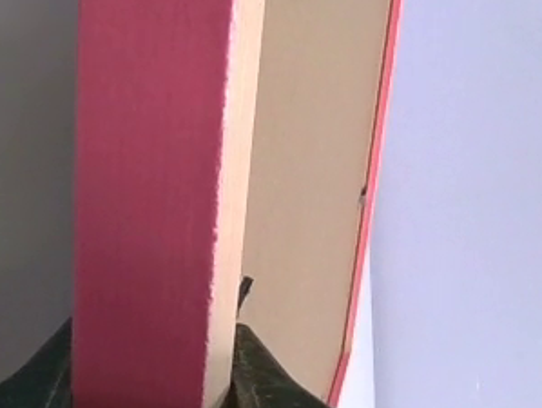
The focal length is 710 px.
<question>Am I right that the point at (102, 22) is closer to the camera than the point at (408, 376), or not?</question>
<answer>yes</answer>
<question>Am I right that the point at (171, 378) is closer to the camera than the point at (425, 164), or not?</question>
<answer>yes</answer>
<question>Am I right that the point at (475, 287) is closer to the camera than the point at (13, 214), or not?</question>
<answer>no</answer>
